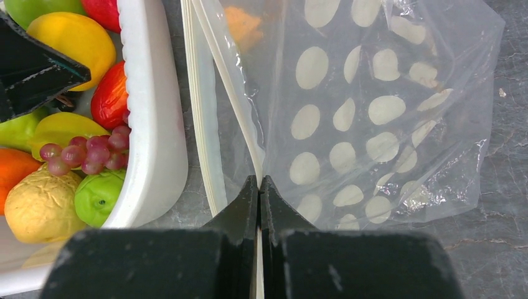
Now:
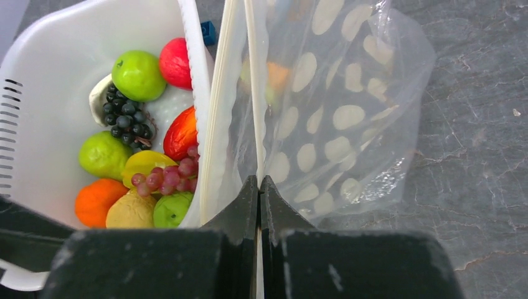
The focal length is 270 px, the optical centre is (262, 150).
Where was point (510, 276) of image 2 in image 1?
[474, 265]
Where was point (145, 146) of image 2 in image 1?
[65, 106]
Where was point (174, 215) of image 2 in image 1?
[103, 201]
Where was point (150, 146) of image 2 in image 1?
[73, 107]
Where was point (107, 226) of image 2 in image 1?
[6, 214]
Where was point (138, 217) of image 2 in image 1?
[53, 202]
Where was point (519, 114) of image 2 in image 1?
[503, 97]
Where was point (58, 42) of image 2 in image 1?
out of view
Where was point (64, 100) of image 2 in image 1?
out of view
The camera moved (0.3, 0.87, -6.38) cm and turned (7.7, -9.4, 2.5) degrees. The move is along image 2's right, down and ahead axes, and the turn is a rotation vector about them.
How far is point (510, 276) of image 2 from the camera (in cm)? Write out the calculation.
Same point in image 1: (474, 265)
Lens distortion: small
With the camera's turn undone = (474, 265) rotated by (-7.7, 9.4, -2.5) degrees = (586, 323)
Disparity in x = 586 − 510 = 76 px
Pixels from centre = 586 − 262 = 324 px
Depth = (focal length × move right − pixels from centre × move ahead) / disparity = (270 × 0.3 − 324 × (-6.38)) / 76 = (81 − (-2067.12)) / 76 = 2148.12 / 76 = 28.3 cm
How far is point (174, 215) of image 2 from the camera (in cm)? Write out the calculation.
Same point in image 1: (103, 201)
Lens distortion: small
With the camera's turn undone = (103, 201) rotated by (-7.7, 9.4, -2.5) degrees = (157, 240)
Disparity in y = 240 − 215 = 25 px
Pixels from centre = 240 − 150 = 90 px
Depth = (focal length × move down − pixels from centre × move ahead) / disparity = (270 × 0.87 − 90 × (-6.38)) / 25 = (234.9 − (-574.2)) / 25 = 809.1 / 25 = 32.4 cm
